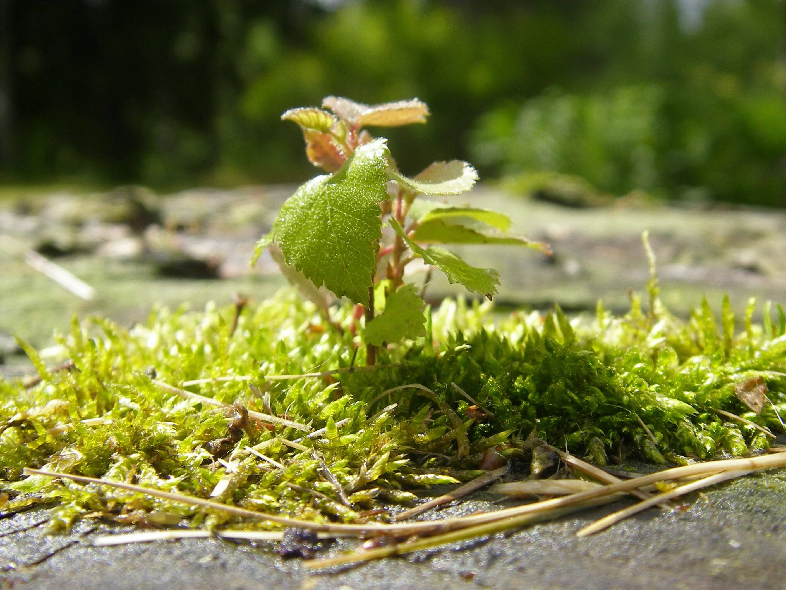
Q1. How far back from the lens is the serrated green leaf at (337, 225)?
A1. 97 mm

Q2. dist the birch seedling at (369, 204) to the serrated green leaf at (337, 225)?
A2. 4 mm

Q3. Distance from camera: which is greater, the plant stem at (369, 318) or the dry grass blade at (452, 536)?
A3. The plant stem

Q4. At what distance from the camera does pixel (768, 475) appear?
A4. 95 mm

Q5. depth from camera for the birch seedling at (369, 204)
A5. 96 mm

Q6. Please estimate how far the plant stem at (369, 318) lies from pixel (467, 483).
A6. 23 mm

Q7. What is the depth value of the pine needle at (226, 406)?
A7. 104 mm

